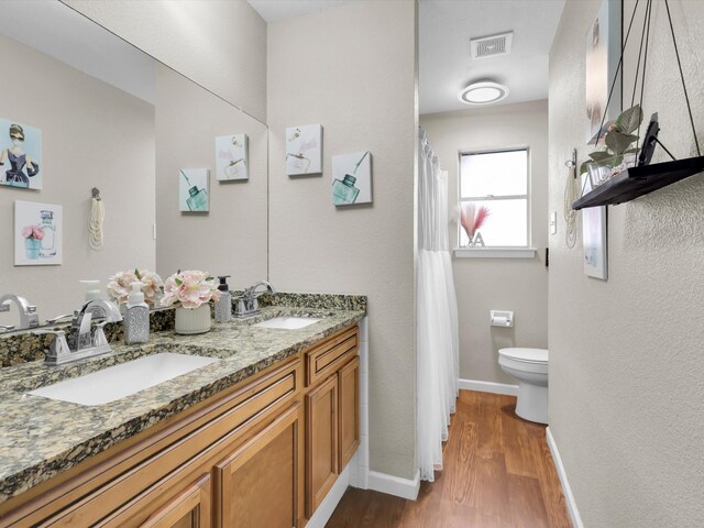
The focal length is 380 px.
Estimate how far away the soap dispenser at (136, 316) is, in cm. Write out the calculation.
Endpoints: (137, 281), (136, 344)
Real size ≈ 21.7 cm
Size in pixels = √((137 − 136)² + (344 − 281)²) = 63 px
Depth = focal length × real size ÷ size in pixels = 380 × 21.7 ÷ 63 = 130.9 cm
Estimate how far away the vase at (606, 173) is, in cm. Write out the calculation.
Endpoints: (586, 179), (636, 154)
Real size ≈ 14.2 cm
Size in pixels = √((636 − 586)² + (179 − 154)²) = 56 px
Depth = focal length × real size ÷ size in pixels = 380 × 14.2 ÷ 56 = 96.4 cm
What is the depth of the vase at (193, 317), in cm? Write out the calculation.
Endpoints: (174, 319), (211, 319)
Real size ≈ 14.3 cm
Size in pixels = 211 − 174 = 37 px
Depth = focal length × real size ÷ size in pixels = 380 × 14.3 ÷ 37 = 146.9 cm
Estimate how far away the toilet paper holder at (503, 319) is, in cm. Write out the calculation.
Endpoints: (489, 318), (513, 318)
Real size ≈ 20.7 cm
Size in pixels = 513 − 489 = 24 px
Depth = focal length × real size ÷ size in pixels = 380 × 20.7 ÷ 24 = 327.8 cm
